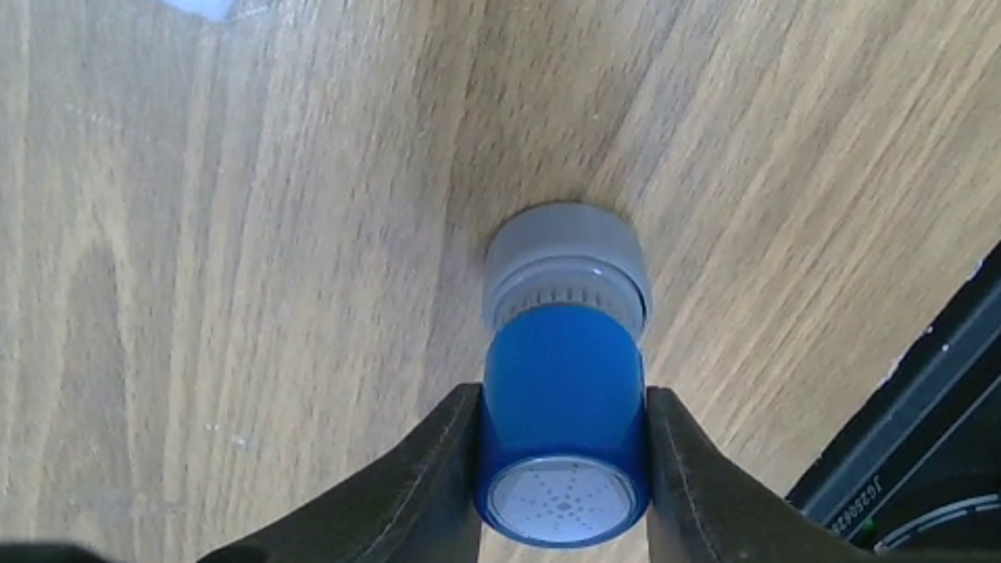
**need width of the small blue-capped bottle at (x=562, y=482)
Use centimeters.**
2.6

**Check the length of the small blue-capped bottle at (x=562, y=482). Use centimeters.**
6.4

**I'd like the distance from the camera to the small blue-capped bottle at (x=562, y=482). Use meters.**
0.122

